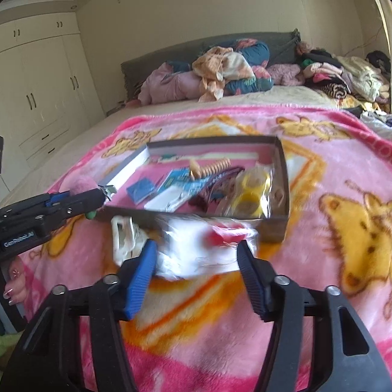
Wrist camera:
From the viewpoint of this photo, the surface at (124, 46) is 178.1 cm away.
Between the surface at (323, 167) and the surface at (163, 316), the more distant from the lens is the surface at (323, 167).
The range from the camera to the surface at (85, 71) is 202.3 cm.
